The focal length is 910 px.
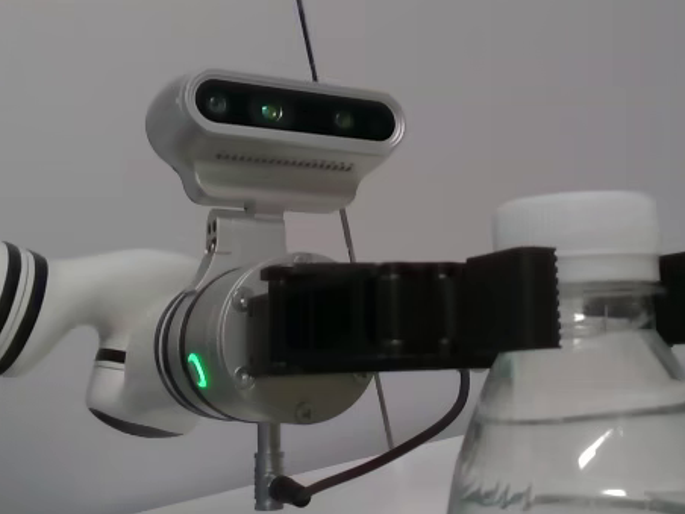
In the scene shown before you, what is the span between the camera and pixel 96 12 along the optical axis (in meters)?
0.667

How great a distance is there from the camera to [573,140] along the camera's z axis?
72.3 centimetres

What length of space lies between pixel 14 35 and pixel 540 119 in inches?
15.50

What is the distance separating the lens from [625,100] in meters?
0.720

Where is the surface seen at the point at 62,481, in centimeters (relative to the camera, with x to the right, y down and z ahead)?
(-22.1, 17.7, 73.9)

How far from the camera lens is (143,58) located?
678 millimetres

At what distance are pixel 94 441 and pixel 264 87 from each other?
514 mm

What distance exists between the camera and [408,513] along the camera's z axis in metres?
0.652

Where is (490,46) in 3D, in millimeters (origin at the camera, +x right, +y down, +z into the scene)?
(113, -161, 700)

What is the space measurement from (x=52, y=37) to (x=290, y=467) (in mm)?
383

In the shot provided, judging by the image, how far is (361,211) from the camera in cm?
72.2

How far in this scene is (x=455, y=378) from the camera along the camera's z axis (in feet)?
2.532

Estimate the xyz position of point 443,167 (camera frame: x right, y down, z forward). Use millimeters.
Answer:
(79, -71, 719)

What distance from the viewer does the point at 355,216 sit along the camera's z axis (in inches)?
28.47

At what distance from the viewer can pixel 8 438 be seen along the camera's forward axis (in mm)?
727

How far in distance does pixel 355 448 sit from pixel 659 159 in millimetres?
344

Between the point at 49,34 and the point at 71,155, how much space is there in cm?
8.7

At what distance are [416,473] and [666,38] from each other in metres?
0.389
